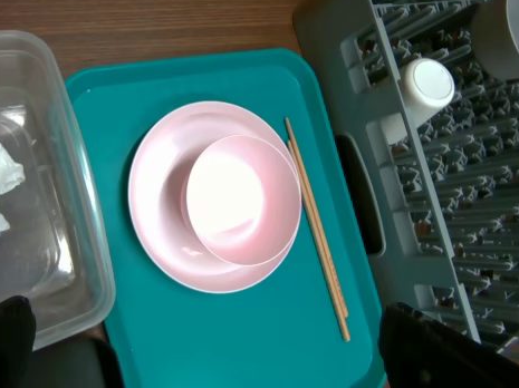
Q: Which way, and how far, should the hand shift sideways to be centered on the pink bowl at column 243, row 194?
A: Right by 3.7 cm
Q: Does the ray from the fingers go within 1 cm of the pink plate at column 205, row 120? Return a boolean.
A: False
Q: How far must the end effector move forward until its tips are level with the pink plate at column 205, row 120?
A: 28.5 cm
Q: Advance the TCP 20 cm along its approach direction: would it remain short of the pink bowl at column 243, row 194? Return a boolean.
A: True
